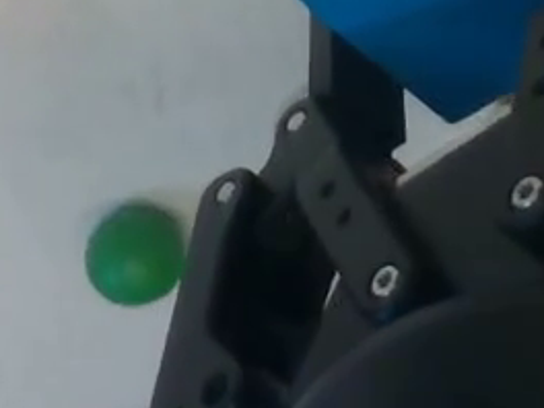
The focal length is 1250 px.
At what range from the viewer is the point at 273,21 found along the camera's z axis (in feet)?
1.55

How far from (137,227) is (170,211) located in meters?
0.03

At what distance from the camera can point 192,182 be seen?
550 millimetres

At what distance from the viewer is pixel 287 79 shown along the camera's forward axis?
49.7cm

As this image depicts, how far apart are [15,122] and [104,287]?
8.2cm

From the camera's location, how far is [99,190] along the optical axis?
55.8 centimetres

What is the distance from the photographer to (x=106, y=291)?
1.811 feet

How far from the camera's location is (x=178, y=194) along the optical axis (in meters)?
0.56

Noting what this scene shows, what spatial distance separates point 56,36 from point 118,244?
0.10 m

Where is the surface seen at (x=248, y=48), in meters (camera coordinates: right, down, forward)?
(-0.009, -0.061, 0.485)

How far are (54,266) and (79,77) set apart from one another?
0.429 feet

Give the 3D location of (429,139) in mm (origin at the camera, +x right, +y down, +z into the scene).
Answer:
(66, -27, 519)

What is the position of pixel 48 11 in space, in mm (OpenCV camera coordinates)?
(-85, -73, 476)

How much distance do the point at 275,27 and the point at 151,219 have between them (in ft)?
0.39

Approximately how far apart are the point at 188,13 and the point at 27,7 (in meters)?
0.06

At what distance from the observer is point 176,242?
1.814 ft

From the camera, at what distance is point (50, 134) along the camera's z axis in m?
0.53

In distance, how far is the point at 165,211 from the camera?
1.855 feet
